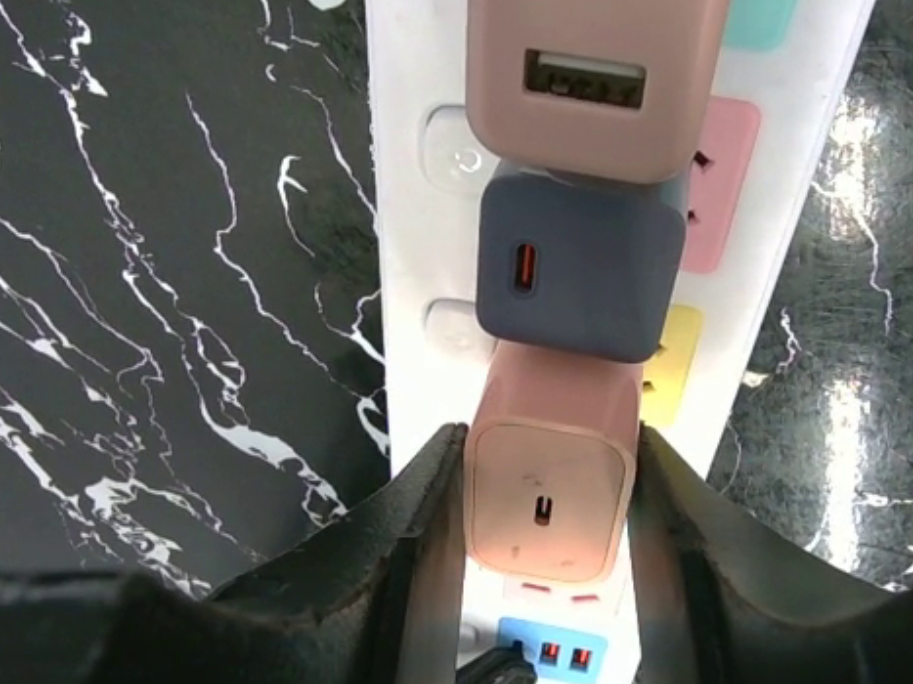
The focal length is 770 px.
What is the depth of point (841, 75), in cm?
12.3
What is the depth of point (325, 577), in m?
0.077
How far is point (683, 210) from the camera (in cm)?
11.3
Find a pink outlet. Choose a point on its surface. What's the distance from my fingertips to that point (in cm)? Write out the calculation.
Where the fingertips would meet: pixel (548, 446), depth ~ 14.9 cm
Pink outlet: pixel (730, 133), depth ~ 12.8 cm
Ahead = object depth - fingertip depth = 12.8 - 14.9 = -2.1 cm
Right of the fingertips ~ 3.1 cm
Down from the fingertips ~ -5.5 cm
Distance = sqrt(ahead**2 + right**2 + down**2) = sqrt((-2.1)**2 + 3.1**2 + (-5.5)**2) = 6.7 cm
